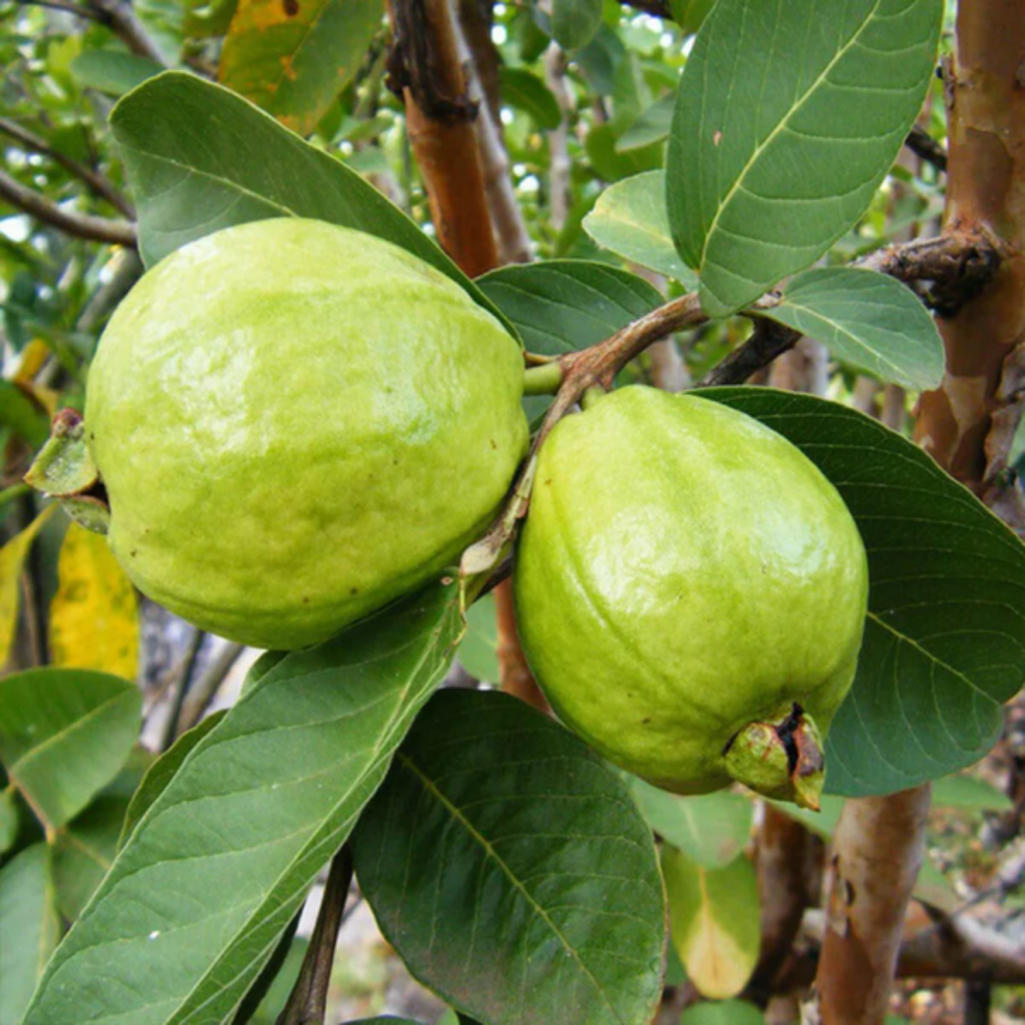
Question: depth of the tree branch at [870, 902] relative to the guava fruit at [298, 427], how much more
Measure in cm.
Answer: 16.0

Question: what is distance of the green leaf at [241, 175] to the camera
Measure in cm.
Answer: 29.3

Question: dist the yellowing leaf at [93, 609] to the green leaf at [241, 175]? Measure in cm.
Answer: 23.5

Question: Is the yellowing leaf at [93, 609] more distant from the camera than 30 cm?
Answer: yes

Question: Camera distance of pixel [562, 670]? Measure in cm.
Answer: 26.0

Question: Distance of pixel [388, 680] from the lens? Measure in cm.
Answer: 26.0

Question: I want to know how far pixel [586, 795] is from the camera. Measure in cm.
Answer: 27.6

